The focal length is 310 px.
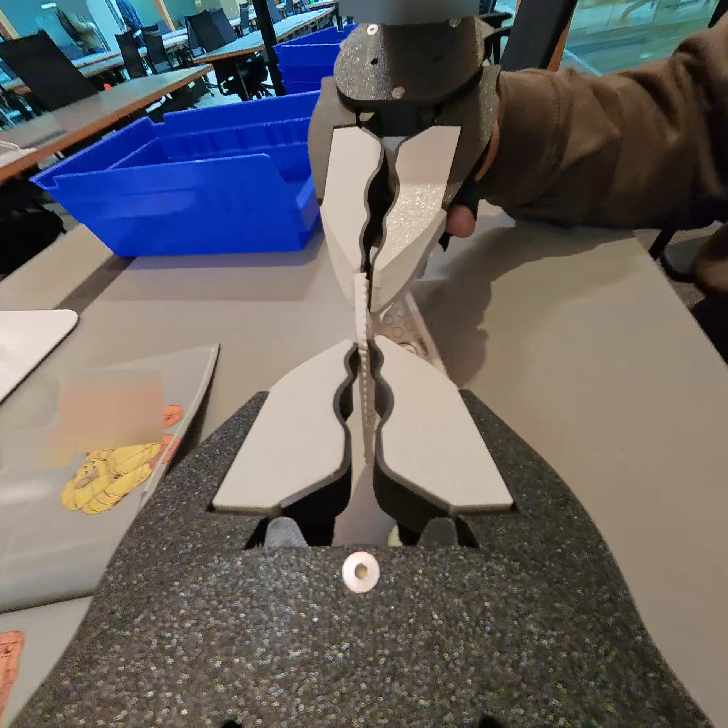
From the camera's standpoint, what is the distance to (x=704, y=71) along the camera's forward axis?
22.3cm

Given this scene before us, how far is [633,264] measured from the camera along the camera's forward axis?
0.870 ft

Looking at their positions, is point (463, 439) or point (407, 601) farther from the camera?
point (463, 439)

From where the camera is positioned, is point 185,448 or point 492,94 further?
point 185,448

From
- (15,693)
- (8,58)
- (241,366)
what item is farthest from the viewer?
(8,58)

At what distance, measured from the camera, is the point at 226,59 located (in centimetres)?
309.7

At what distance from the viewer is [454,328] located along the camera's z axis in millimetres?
250

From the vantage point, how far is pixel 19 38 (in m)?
1.902

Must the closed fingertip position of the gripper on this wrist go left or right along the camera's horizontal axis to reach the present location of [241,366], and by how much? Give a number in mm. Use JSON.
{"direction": "left", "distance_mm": 102}

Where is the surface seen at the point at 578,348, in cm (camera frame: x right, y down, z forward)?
(15.5, -1.1, 22.1)

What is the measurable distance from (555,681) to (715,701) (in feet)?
0.523

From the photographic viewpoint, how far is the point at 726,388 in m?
0.188

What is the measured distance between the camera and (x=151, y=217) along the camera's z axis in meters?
0.344

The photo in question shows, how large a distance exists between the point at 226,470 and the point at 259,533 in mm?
18

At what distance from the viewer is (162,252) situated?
1.285 ft

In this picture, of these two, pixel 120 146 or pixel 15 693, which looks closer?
pixel 15 693

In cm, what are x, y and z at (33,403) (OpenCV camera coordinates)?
(-28.6, 3.4, 26.4)

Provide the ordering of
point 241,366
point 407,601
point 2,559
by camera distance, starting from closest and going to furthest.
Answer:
point 407,601, point 2,559, point 241,366

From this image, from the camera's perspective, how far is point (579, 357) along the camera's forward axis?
21.6 centimetres

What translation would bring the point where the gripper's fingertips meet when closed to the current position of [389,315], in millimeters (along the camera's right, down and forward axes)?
(15, -17, 22)

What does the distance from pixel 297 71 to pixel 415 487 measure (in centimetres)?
94.4

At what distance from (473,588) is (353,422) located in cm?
16.5

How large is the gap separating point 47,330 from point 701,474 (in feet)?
1.790

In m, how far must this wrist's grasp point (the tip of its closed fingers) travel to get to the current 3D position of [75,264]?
0.496

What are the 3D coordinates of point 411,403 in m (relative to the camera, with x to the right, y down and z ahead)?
(0.014, 0.012, 0.091)

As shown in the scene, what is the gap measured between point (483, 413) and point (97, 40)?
7.544 m

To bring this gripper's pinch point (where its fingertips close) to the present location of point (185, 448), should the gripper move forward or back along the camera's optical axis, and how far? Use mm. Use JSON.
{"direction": "forward", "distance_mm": 71}
